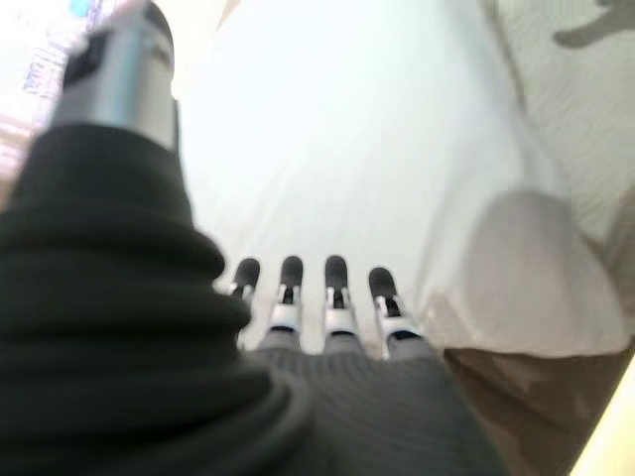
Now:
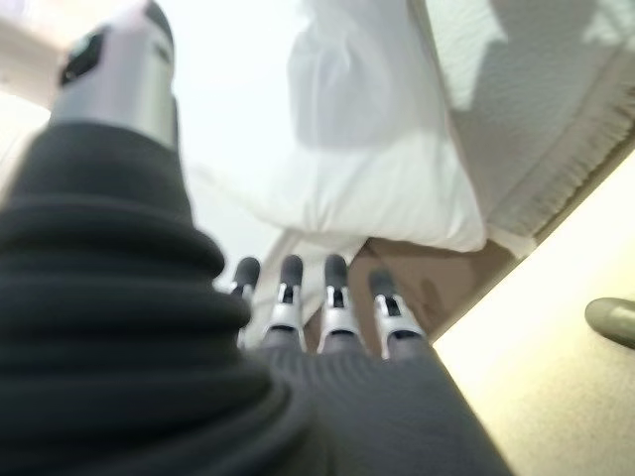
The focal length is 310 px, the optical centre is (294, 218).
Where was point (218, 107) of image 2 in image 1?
[276, 231]
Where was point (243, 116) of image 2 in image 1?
[307, 236]
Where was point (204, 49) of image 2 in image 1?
[249, 182]
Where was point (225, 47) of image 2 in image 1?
[272, 177]
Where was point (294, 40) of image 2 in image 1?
[346, 160]
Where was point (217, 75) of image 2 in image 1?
[269, 203]
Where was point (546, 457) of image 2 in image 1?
out of view
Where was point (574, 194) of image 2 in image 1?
out of view
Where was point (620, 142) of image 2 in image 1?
out of view
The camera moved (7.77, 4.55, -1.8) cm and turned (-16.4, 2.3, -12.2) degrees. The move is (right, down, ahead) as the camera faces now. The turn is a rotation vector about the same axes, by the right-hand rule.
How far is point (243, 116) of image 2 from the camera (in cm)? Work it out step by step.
Match in image 1: (307, 236)
Lens distortion: small
Without the rotation = (307, 236) rotated by (16.4, -2.3, 12.2) degrees = (300, 148)
Shift in x = 300 − 243 = 57 px
Pixels from centre = 300 − 294 = 6 px
Depth = (focal length × move right − pixels from centre × move ahead) ÷ shift = (310 × 7.77 − 6 × (-1.8)) ÷ 57 = (2408.7 − (-10.8)) ÷ 57 = 2419.5 ÷ 57 = 42.4 cm
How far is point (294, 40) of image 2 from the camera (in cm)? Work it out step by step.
Match in image 1: (346, 160)
Lens distortion: small
Without the rotation = (346, 160) rotated by (16.4, -2.3, 12.2) degrees = (360, 74)
Shift in x = 360 − 294 = 66 px
Pixels from centre = 360 − 294 = 66 px
Depth = (focal length × move right − pixels from centre × move ahead) ÷ shift = (310 × 7.77 − 66 × (-1.8)) ÷ 66 = (2408.7 − (-118.8)) ÷ 66 = 2527.5 ÷ 66 = 38.3 cm
